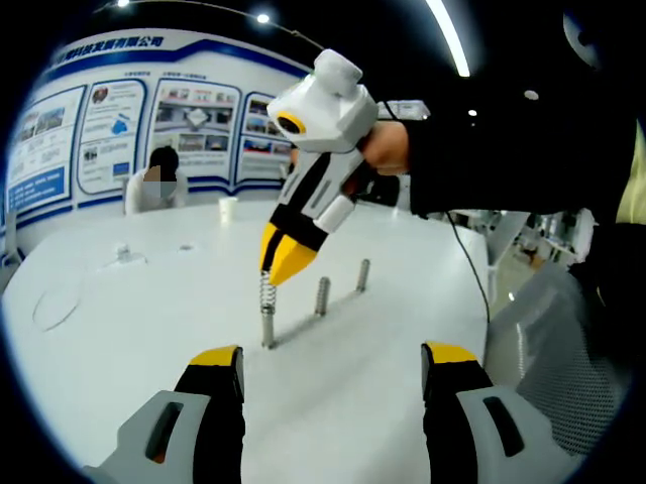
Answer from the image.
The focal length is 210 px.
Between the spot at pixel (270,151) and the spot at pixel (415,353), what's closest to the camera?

The spot at pixel (415,353).

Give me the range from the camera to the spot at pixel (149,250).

38.9 cm.

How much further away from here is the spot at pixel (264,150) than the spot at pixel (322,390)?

209.4 cm.

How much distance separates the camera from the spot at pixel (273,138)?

228.1 cm.

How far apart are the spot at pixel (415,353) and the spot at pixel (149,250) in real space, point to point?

58.5 cm.

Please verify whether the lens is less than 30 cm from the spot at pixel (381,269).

Nope.

